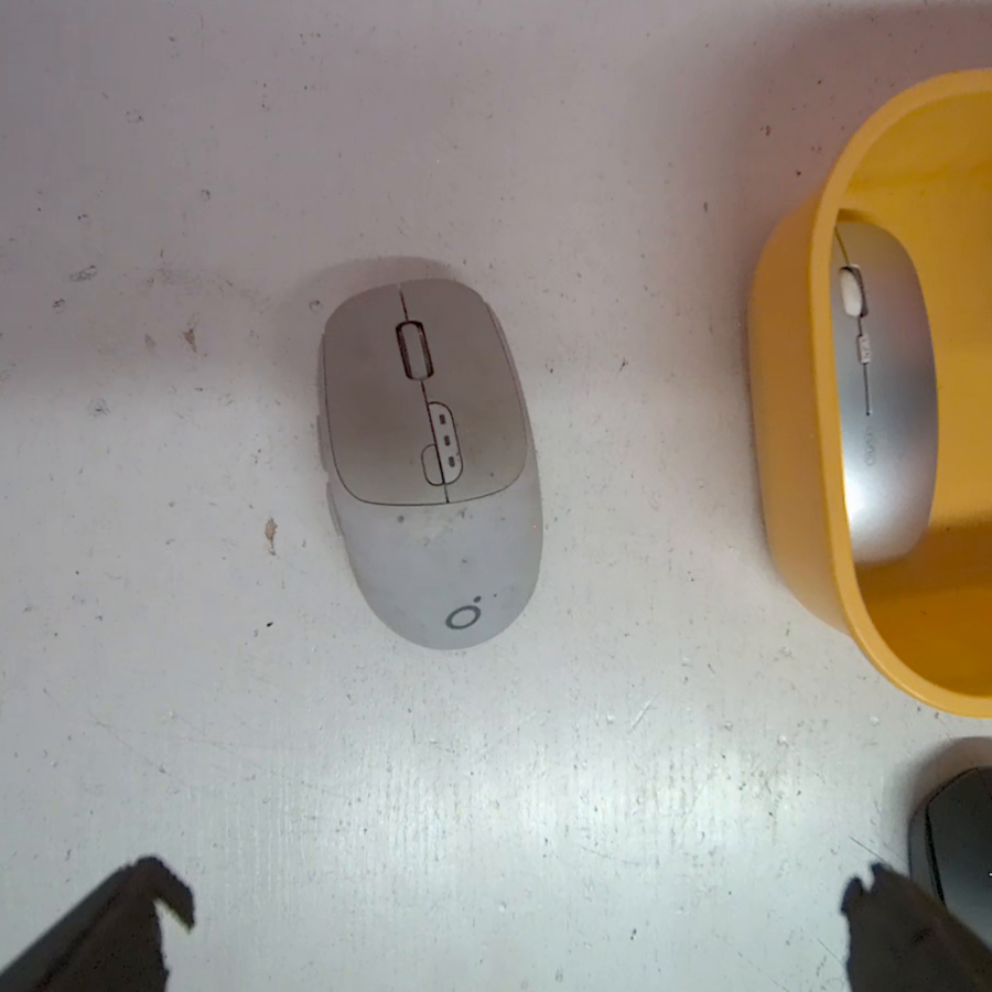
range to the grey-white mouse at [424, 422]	21.1 cm
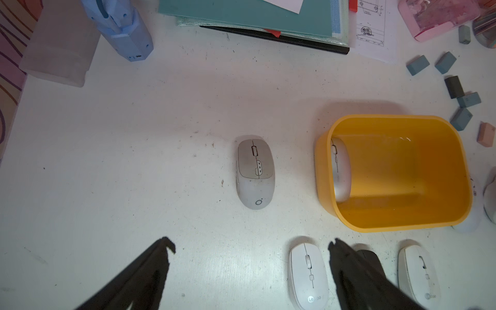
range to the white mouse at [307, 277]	27.9 cm
